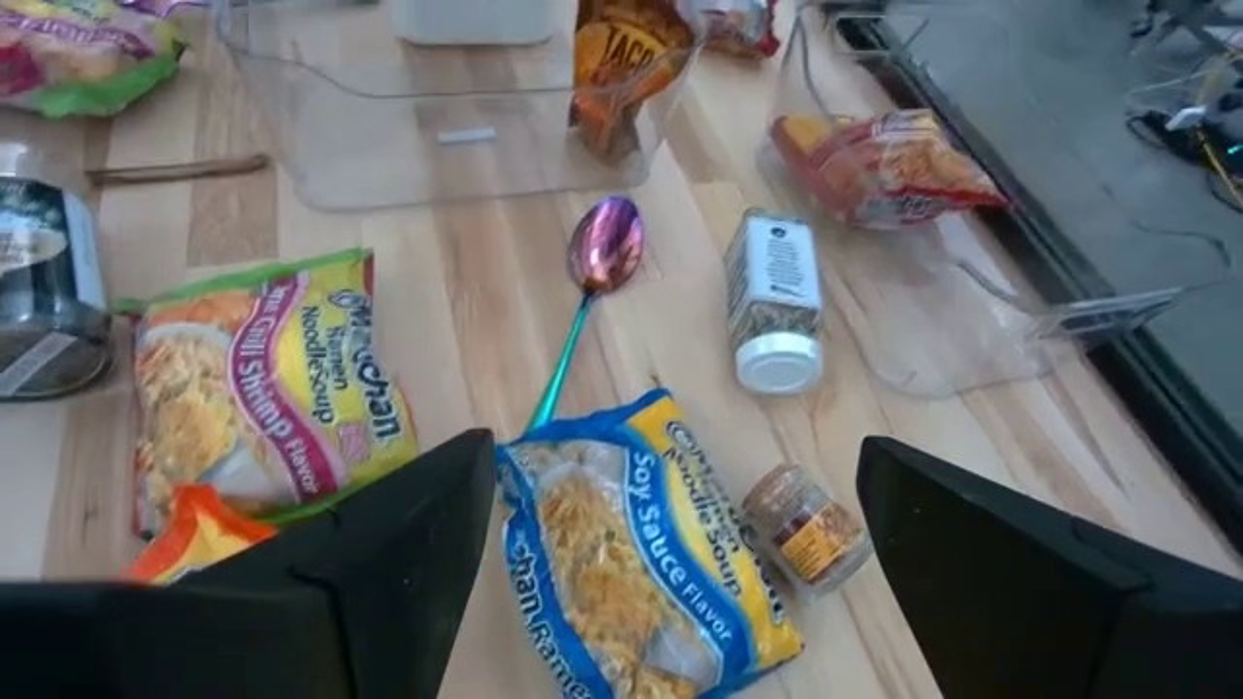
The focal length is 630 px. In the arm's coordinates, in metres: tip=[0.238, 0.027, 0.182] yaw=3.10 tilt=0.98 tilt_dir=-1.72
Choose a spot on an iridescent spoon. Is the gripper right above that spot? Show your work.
Iridescent spoon: at (606, 243)
Going straight down, the gripper lands at: (588, 632)
Error right in the picture ≈ 0.005 m
Error up in the picture ≈ 0.217 m
Picture right, in the arm's axes = (cos(yaw), sin(yaw)) = (cos(3.10), sin(3.10)) = (-0.999, 0.042)
Picture up, in the arm's axes = (-sin(yaw), cos(yaw)) = (-0.042, -0.999)
Move = error right × picture right + error up × picture up = 0.005 × (-0.999, 0.042) + 0.217 × (-0.042, -0.999) = (-0.014, -0.217) m
Target = tip + move = (0.238, 0.027) + (-0.014, -0.217) = (0.224, -0.190) m
Distance to move = √((-0.014)² + (-0.217)²) = 0.217 m
Lined up (within 0.02 m)? 0.217 ≥ 0.02, so no
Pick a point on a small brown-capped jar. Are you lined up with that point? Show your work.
Small brown-capped jar: at (812, 536)
Going straight down, the gripper lands at: (588, 632)
Error right in the picture ≈ 0.099 m
Error up in the picture ≈ 0.046 m
Picture right, in the arm's axes = (cos(yaw), sin(yaw)) = (cos(3.10), sin(3.10)) = (-0.999, 0.042)
Picture up, in the arm's axes = (-sin(yaw), cos(yaw)) = (-0.042, -0.999)
Move = error right × picture right + error up × picture up = 0.099 × (-0.999, 0.042) + 0.046 × (-0.042, -0.999) = (-0.101, -0.042) m
Target = tip + move = (0.238, 0.027) + (-0.101, -0.042) = (0.137, -0.015) m
Distance to move = √((-0.101)² + (-0.042)²) = 0.109 m
Lined up (within 0.02 m)? 0.109 ≥ 0.02, so no
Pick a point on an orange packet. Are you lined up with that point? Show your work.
Orange packet: at (632, 32)
Going straight down, the gripper lands at: (588, 632)
Error right in the picture ≈ 0.008 m
Error up in the picture ≈ 0.320 m
Picture right, in the arm's axes = (cos(yaw), sin(yaw)) = (cos(3.10), sin(3.10)) = (-0.999, 0.042)
Picture up, in the arm's axes = (-sin(yaw), cos(yaw)) = (-0.042, -0.999)
Move = error right × picture right + error up × picture up = 0.008 × (-0.999, 0.042) + 0.320 × (-0.042, -0.999) = (-0.021, -0.319) m
Target = tip + move = (0.238, 0.027) + (-0.021, -0.319) = (0.217, -0.292) m
Distance to move = √((-0.021)² + (-0.319)²) = 0.320 m
Lined up (within 0.02 m)? 0.320 ≥ 0.02, so no
